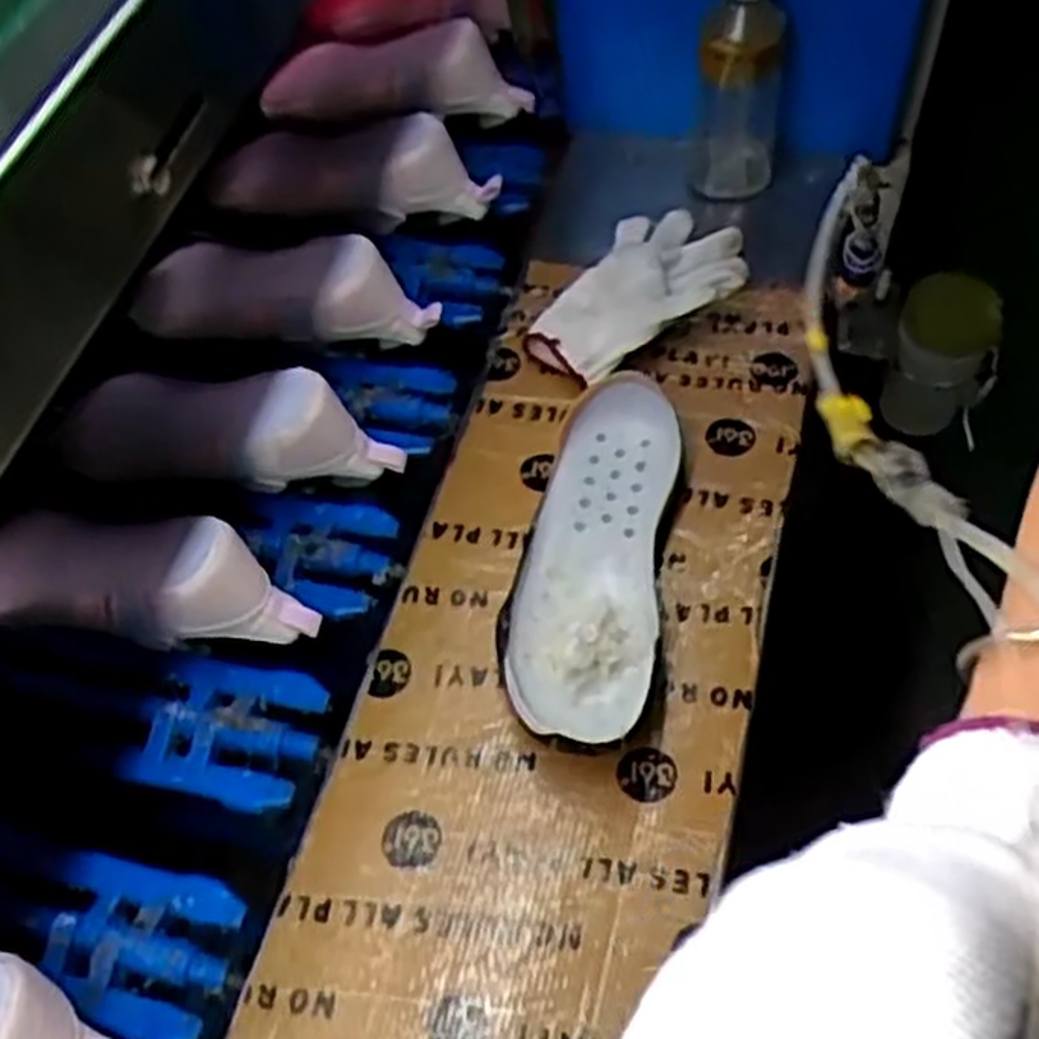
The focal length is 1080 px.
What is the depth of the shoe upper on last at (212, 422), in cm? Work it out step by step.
Edges: (68, 466), (405, 452)
Physical span ≈ 23.4 cm
Span in pixels = √((405 − 68)² + (466 − 452)²) = 337 px
Depth = focal length × physical span ÷ span in pixels = 1080 × 23.4 ÷ 337 = 75.0 cm
